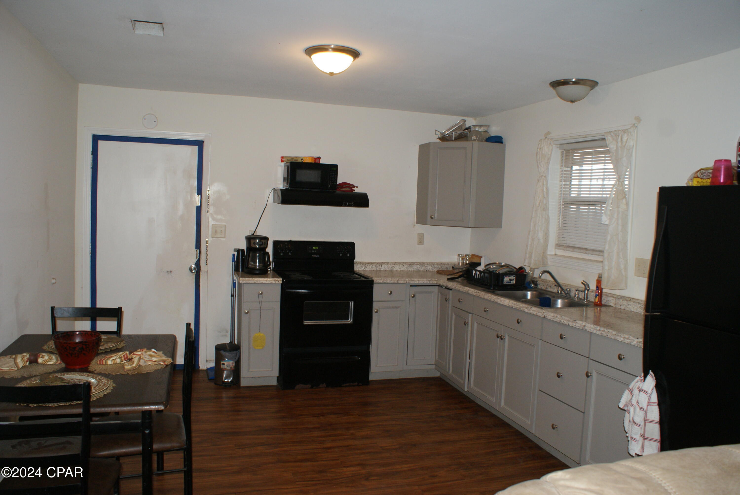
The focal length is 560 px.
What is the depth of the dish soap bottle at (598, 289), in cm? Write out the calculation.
Endpoints: (599, 273), (597, 305)
Physical size ≈ 22.2 cm
Size in pixels = √((599 - 597)² + (305 - 273)²) = 32 px
Depth = focal length · physical size / size in pixels = 560 · 22.2 / 32 = 388.5 cm
